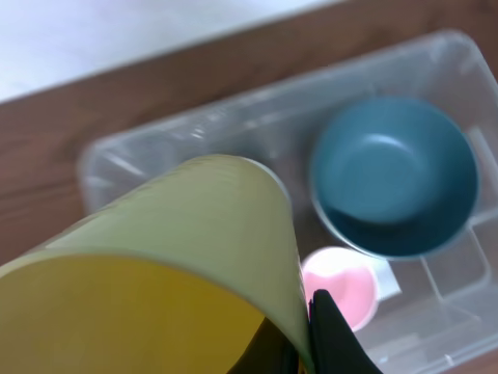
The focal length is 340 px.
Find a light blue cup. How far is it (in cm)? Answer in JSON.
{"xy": [394, 176], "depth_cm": 39.6}
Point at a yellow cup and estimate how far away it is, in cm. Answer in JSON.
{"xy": [145, 295], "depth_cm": 12.7}
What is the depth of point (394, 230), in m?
0.380
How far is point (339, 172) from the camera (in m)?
0.392
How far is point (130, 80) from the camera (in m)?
0.458
